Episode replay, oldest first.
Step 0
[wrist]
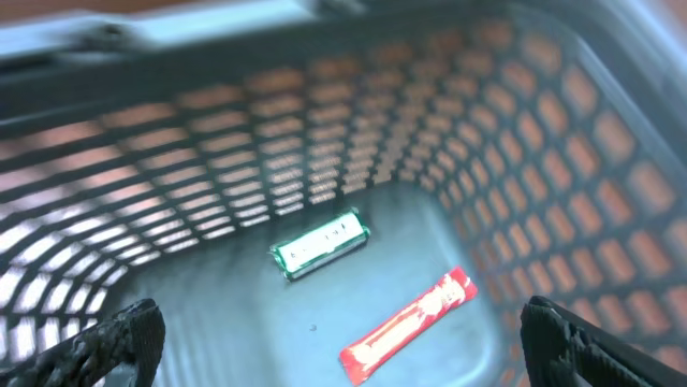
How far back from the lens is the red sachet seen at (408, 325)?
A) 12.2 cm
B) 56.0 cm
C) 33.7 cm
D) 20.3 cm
C
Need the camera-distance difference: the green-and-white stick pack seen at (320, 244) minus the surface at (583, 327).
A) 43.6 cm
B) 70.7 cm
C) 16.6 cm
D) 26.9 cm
D
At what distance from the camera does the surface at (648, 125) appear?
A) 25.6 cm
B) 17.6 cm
B
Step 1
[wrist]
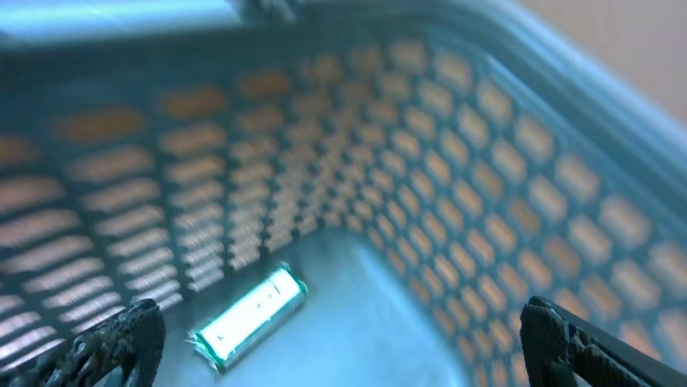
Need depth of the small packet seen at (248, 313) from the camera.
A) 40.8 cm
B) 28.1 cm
B
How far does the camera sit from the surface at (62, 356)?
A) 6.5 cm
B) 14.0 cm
A
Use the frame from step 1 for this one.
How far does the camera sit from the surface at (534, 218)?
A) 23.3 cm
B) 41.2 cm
A
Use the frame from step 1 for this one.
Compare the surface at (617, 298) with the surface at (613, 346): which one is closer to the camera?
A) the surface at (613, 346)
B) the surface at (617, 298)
A
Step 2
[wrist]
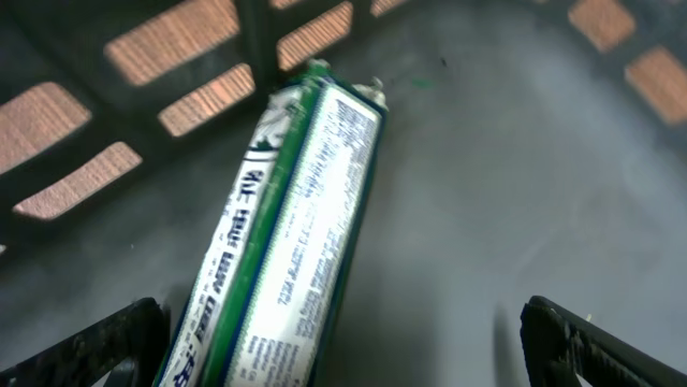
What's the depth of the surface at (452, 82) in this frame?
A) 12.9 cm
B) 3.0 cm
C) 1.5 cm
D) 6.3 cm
A
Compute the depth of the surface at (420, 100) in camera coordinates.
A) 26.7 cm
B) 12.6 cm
B
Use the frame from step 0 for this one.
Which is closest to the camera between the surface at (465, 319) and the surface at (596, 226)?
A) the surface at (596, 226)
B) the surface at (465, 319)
A
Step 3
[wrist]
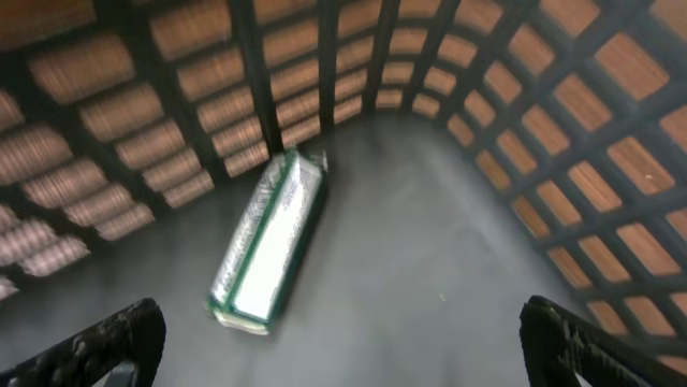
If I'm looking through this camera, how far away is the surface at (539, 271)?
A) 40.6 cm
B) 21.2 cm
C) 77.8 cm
B
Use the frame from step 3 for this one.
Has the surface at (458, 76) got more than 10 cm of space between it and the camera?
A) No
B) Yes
B
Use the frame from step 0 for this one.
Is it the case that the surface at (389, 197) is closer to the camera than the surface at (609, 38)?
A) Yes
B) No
B
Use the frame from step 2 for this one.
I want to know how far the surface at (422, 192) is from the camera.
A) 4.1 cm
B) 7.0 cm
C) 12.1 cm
C
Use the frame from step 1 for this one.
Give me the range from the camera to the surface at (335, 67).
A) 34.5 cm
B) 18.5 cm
B
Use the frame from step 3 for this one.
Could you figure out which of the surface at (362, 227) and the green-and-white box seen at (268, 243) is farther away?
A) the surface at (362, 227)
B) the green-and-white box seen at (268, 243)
A
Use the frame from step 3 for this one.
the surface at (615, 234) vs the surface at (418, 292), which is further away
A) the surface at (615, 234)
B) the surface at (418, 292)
B
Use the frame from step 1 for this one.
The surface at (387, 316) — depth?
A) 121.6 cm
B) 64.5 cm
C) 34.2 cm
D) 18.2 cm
C
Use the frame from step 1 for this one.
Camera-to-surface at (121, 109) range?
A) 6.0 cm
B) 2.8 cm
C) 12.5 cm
C
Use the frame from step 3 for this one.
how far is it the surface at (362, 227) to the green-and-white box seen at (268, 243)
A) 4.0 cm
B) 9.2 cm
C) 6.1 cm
C
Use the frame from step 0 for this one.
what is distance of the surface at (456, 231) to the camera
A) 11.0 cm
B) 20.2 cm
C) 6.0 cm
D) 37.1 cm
D
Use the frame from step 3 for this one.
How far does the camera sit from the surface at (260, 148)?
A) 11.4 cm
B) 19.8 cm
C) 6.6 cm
B
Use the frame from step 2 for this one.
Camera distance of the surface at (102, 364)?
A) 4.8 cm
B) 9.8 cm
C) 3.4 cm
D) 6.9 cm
D
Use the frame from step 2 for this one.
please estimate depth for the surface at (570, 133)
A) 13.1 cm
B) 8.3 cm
A
